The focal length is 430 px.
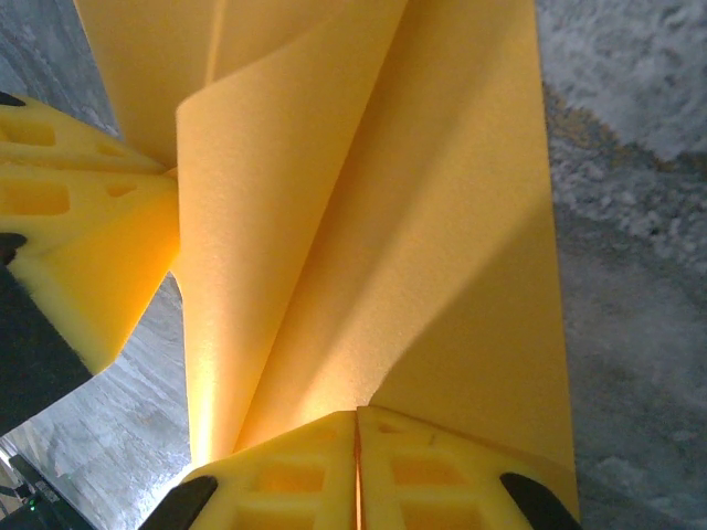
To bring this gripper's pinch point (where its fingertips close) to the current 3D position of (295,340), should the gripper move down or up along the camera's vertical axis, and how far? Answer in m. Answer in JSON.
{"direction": "up", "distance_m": 0.019}

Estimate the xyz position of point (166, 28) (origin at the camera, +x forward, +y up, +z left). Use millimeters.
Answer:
(86, 48, 38)

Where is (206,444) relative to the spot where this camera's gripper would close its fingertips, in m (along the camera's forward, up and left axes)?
(0.029, -0.016, 0.043)

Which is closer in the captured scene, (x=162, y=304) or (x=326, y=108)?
(x=326, y=108)

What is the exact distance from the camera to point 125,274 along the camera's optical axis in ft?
0.28

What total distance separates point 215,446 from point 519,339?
94 millimetres

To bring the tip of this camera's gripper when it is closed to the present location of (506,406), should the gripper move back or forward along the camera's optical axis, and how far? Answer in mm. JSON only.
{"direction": "back", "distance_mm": 23}

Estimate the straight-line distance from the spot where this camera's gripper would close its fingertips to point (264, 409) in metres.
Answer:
0.03

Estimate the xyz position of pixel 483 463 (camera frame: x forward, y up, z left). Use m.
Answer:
(0.067, -0.031, -0.020)

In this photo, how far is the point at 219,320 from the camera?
97 mm

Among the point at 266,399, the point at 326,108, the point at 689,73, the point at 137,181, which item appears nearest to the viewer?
the point at 689,73

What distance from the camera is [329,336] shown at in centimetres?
8.8

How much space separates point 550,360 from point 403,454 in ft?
0.09

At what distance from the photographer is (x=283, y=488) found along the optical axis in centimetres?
7.2

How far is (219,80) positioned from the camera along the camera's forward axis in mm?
82

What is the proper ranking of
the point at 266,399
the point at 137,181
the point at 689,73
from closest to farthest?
the point at 689,73, the point at 137,181, the point at 266,399

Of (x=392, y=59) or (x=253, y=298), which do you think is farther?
(x=253, y=298)

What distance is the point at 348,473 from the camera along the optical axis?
6.5 cm

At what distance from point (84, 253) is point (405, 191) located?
2.19 inches

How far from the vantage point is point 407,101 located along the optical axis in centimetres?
6.2

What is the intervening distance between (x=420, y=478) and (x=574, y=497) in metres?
0.03

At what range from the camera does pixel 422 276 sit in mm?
70

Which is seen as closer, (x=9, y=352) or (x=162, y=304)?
(x=9, y=352)

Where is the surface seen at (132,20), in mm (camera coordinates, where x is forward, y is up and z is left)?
(90, 52, 47)

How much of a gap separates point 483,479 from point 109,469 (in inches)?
10.14

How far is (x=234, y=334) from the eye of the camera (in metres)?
0.10
